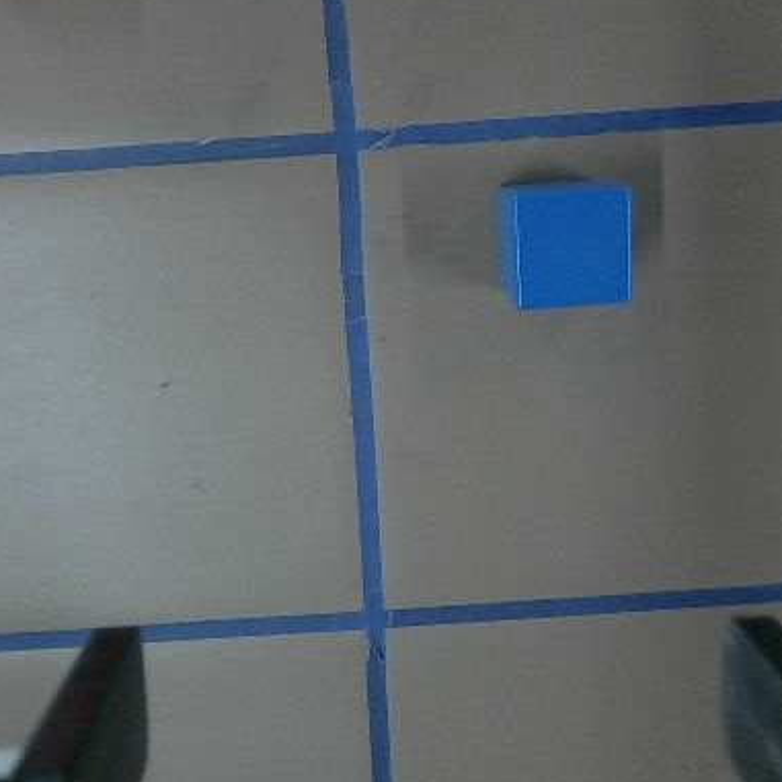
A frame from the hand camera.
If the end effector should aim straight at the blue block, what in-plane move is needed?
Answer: 74 mm to the right, 59 mm up
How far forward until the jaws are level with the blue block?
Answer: 244 mm
